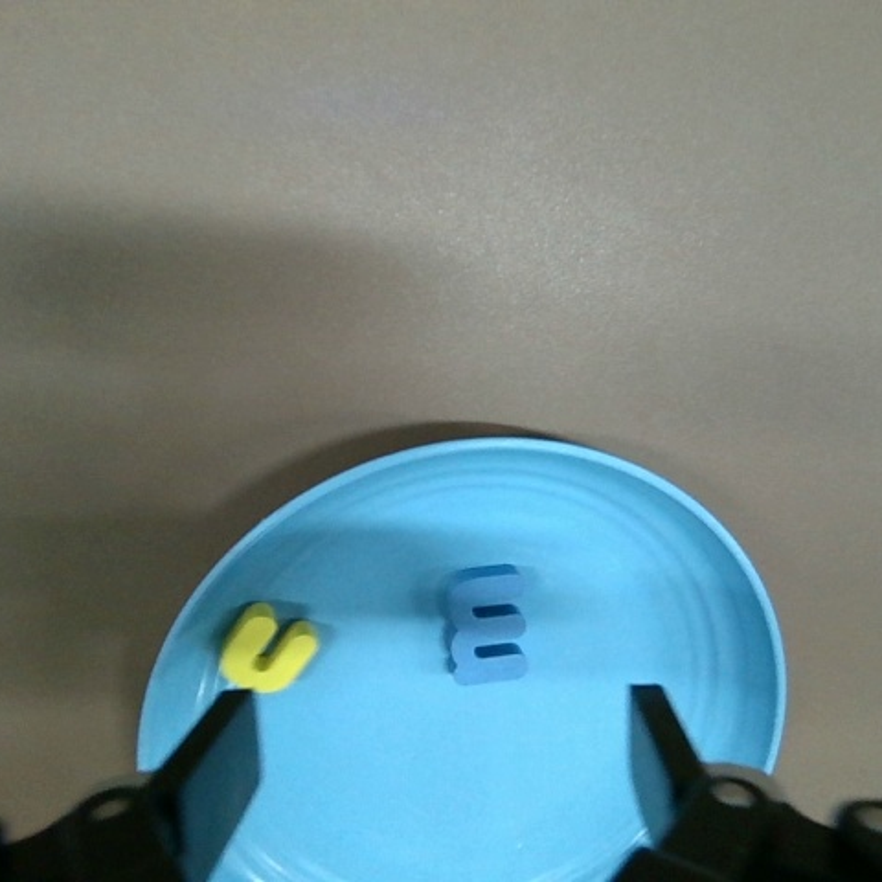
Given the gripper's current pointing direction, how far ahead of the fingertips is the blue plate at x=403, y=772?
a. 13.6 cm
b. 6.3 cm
b
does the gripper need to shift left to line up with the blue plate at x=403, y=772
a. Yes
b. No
a
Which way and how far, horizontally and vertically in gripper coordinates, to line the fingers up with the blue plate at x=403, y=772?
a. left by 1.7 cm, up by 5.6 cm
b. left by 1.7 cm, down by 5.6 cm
b
